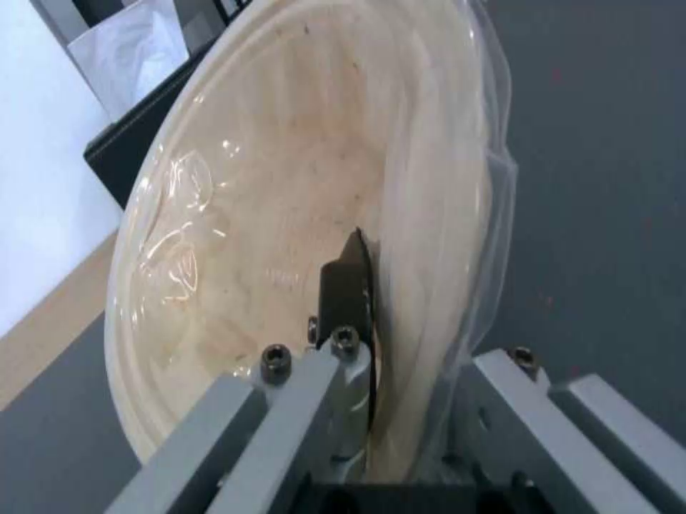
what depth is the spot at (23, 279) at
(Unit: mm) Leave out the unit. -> 516
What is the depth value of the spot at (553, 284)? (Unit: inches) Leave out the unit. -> 5.5
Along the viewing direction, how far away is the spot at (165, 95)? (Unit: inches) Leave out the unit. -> 15.7
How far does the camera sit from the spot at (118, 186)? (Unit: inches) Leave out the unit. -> 15.3
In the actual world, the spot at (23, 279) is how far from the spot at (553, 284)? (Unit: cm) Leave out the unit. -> 68.1
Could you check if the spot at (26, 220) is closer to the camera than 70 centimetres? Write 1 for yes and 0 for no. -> 1
